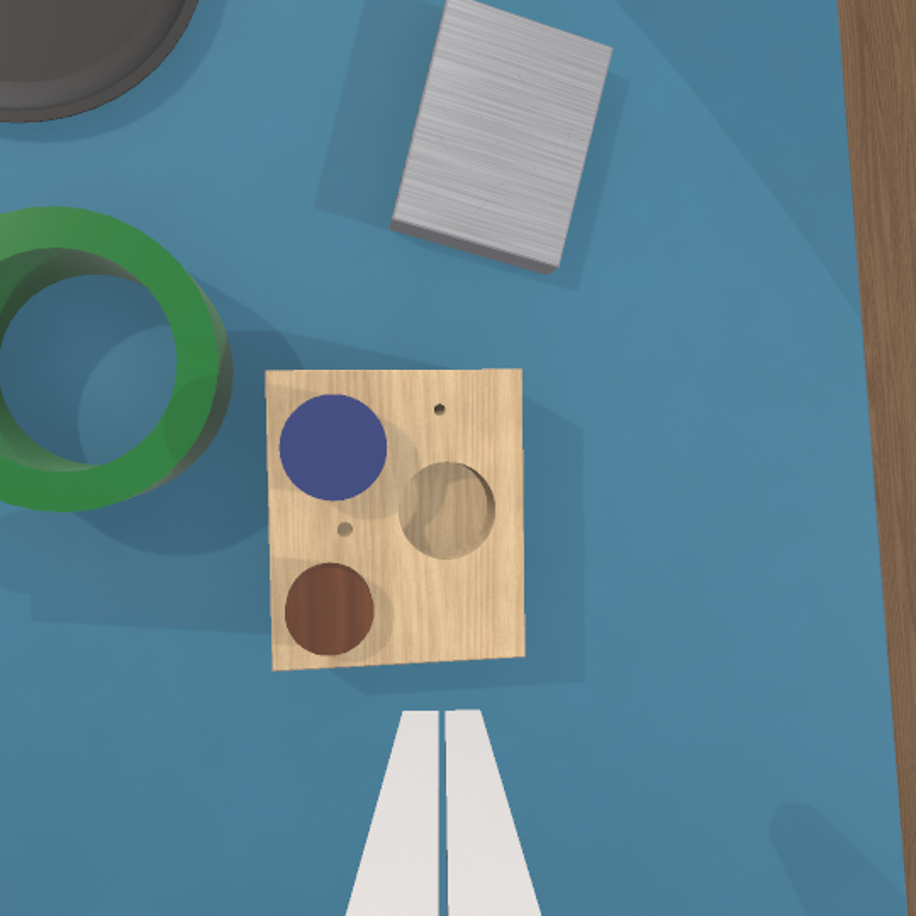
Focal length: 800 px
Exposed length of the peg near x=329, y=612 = 0.4 inches
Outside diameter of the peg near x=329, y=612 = 1.2 inches
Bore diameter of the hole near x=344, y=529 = 0.2 inches
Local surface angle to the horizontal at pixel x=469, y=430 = 0 degrees
